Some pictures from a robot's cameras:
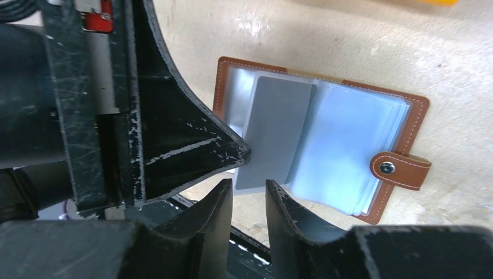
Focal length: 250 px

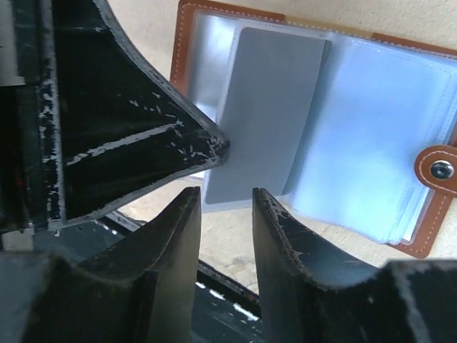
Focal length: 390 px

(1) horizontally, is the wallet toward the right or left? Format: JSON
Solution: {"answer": "right"}
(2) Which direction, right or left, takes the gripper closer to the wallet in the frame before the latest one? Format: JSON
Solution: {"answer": "right"}
